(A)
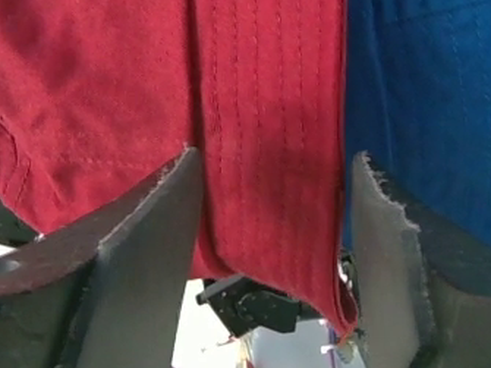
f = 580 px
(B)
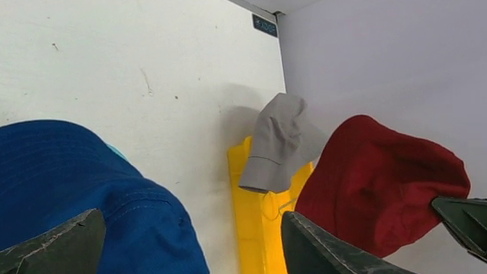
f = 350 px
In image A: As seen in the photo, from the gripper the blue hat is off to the right.
